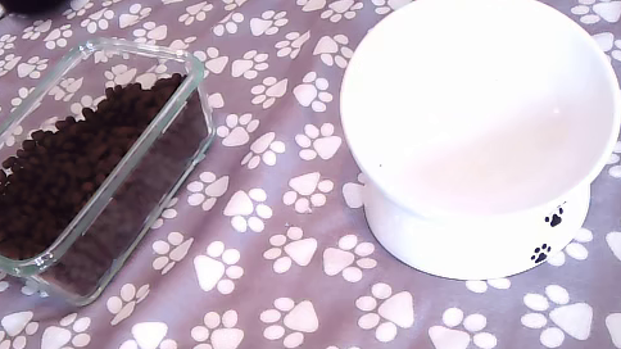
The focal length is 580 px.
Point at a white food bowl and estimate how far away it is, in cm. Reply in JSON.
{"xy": [484, 117], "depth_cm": 31.4}
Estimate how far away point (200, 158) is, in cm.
41.6
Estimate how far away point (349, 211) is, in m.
0.358
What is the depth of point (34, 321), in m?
0.376
